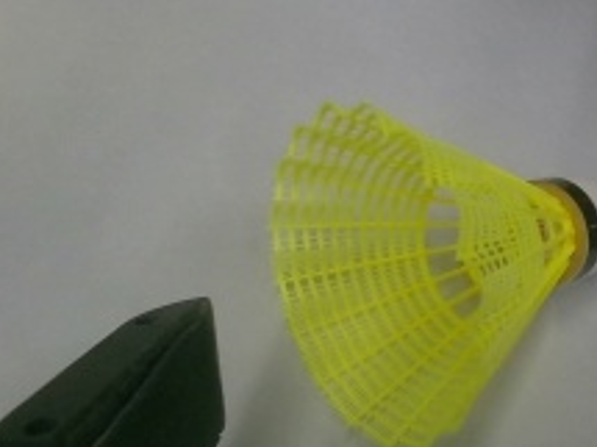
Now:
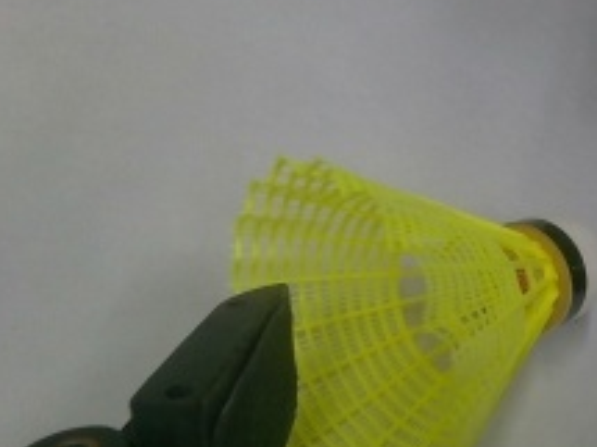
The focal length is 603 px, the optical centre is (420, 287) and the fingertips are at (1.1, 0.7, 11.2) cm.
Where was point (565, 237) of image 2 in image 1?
[584, 196]
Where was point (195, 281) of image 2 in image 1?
[235, 223]
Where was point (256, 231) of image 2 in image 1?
[296, 176]
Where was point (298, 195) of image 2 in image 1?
[338, 142]
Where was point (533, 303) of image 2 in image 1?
[551, 257]
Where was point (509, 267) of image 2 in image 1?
[533, 222]
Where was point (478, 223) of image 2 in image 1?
[509, 178]
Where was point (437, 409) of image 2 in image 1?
[458, 350]
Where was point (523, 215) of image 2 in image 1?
[548, 174]
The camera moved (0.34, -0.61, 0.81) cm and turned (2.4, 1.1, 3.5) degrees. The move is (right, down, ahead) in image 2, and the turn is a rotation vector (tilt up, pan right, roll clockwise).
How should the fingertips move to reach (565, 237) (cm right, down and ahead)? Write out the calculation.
Same point in image 1: (584, 196)
Lens distortion: small
With the camera's turn undone = (584, 196) rotated by (-2.4, -1.1, -3.5) degrees = (566, 213)
Shift in y = 213 − 237 = -24 px
Pixels from centre = 213 − 287 = -74 px
Depth = (focal length × move down − pixels from centre × move ahead) ÷ shift = (603 × (-0.61) − (-74) × 0.81) ÷ (-24) = (-367.83 − (-59.94)) ÷ (-24) = -307.89 ÷ (-24) = 12.8 cm
Right of the camera = (x − centre x) × depth ÷ focal length = (565 − 420) × 12.8 ÷ 603 = 3.1 cm
Down from the camera = (y − centre y) × depth ÷ focal length = (237 − 287) × 12.8 ÷ 603 = -1.1 cm
From the fingertips = (right, down, depth) − fingertips = (3.1, -1.1, 12.8) − (1.1, 0.7, 11.2) = (2.0, -1.8, 1.6) cm
Is that point where the fingertips would close? no
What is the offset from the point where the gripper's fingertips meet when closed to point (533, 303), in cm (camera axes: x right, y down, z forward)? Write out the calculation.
Same point in image 1: (551, 257)
Lens distortion: small
With the camera's turn undone = (551, 257) rotated by (-2.4, -1.1, -3.5) degrees = (537, 275)
Shift in y = 275 − 303 = -28 px
Pixels from centre = 275 − 287 = -12 px
Depth = (focal length × move down − pixels from centre × move ahead) ÷ shift = (603 × (-0.61) − (-12) × 0.81) ÷ (-28) = (-367.83 − (-9.72)) ÷ (-28) = -358.11 ÷ (-28) = 12.8 cm
Right of the camera = (x − centre x) × depth ÷ focal length = (533 − 420) × 12.8 ÷ 603 = 2.4 cm
Down from the camera = (y − centre y) × depth ÷ focal length = (303 − 287) × 12.8 ÷ 603 = 0.3 cm
From the fingertips = (right, down, depth) − fingertips = (2.4, 0.3, 12.8) − (1.1, 0.7, 11.2) = (1.3, -0.4, 1.6) cm
Is that point where the fingertips would close? no
